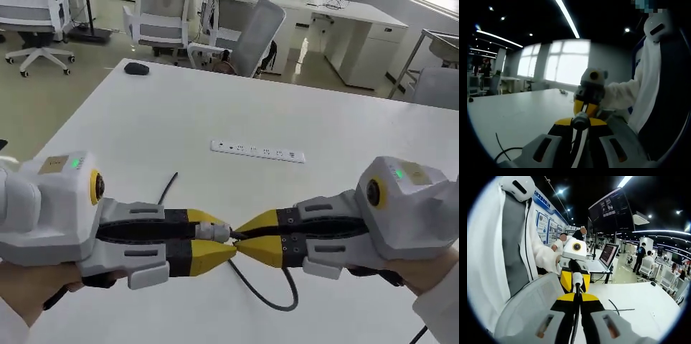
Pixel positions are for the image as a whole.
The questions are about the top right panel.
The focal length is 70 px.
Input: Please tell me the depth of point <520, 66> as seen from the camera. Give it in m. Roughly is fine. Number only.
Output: 2.93
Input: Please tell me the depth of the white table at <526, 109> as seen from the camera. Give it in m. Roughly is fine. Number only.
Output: 0.56
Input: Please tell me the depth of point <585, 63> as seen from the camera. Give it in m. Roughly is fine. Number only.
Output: 2.43
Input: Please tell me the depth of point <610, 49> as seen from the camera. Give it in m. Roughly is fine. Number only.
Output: 2.24
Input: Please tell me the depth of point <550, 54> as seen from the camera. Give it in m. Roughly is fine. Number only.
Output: 2.65
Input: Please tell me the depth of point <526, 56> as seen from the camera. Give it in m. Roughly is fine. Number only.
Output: 2.83
